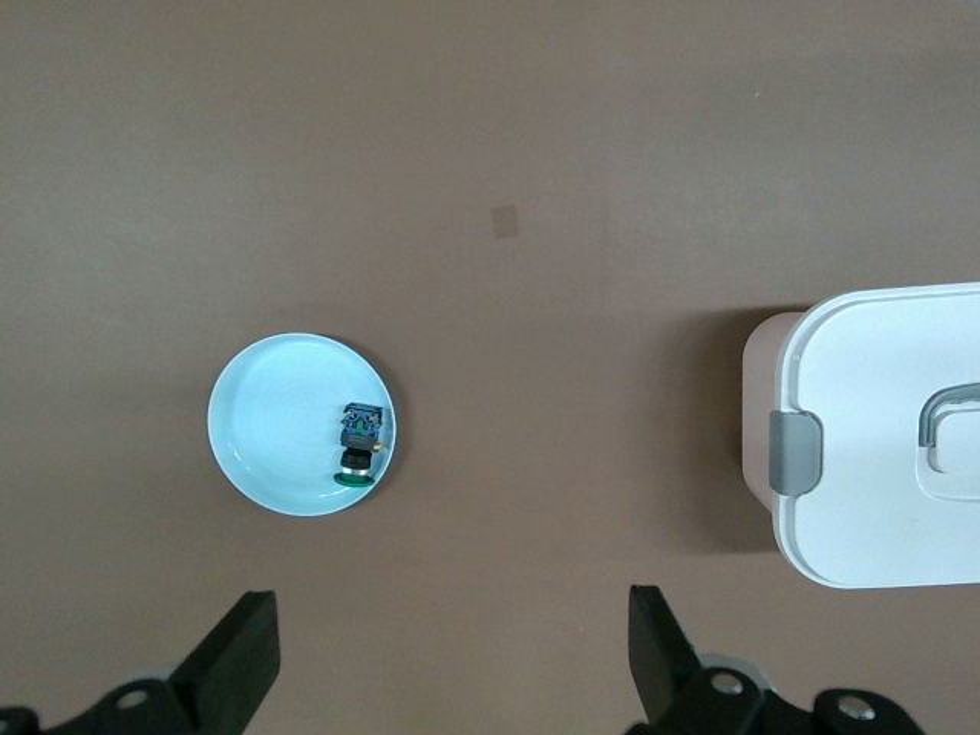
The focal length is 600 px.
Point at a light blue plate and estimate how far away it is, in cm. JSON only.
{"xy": [280, 397], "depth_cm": 59.6}
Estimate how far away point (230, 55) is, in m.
0.549
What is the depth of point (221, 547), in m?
0.621
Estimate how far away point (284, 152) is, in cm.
56.2
